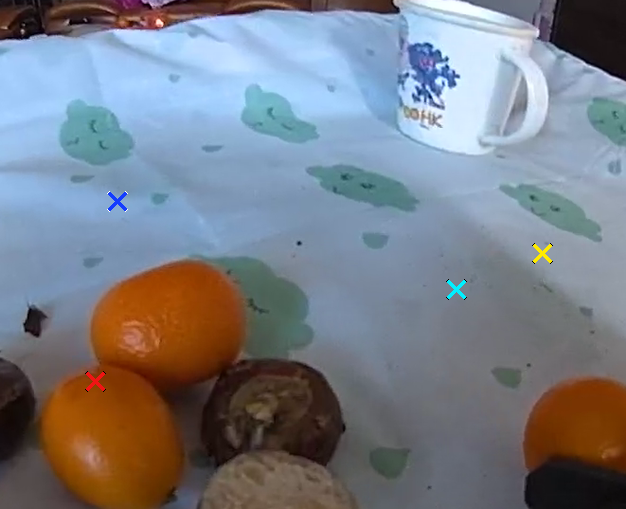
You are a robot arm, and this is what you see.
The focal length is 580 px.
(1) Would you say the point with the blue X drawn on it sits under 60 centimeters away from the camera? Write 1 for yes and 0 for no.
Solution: 1
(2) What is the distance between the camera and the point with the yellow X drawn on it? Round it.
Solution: 28 centimeters
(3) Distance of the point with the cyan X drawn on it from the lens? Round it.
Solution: 24 centimeters
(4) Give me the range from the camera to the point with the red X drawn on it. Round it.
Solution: 14 centimeters
